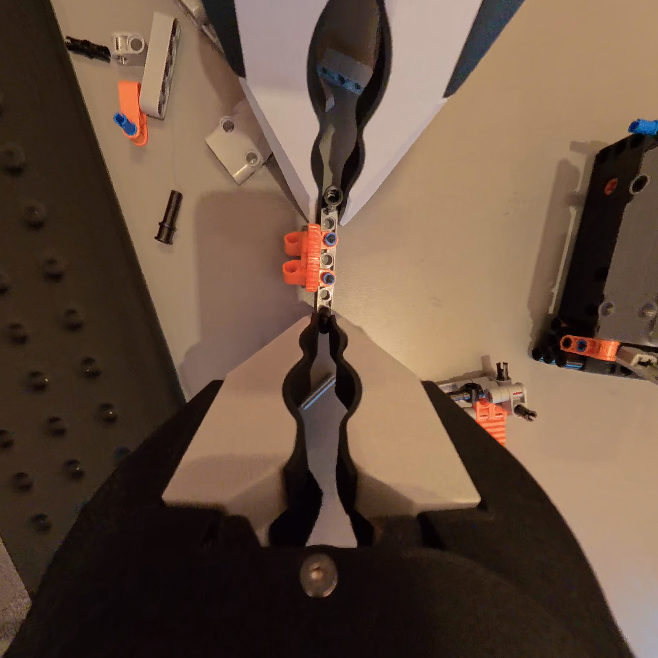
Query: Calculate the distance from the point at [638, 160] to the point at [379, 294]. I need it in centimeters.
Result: 11.9 cm.
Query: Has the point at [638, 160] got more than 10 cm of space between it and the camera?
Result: Yes.
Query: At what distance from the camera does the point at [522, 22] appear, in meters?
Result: 0.159 m.
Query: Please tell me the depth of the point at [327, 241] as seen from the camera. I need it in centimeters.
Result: 14.4 cm.
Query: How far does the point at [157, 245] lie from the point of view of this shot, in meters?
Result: 0.157 m.
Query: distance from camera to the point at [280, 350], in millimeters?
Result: 107 mm.
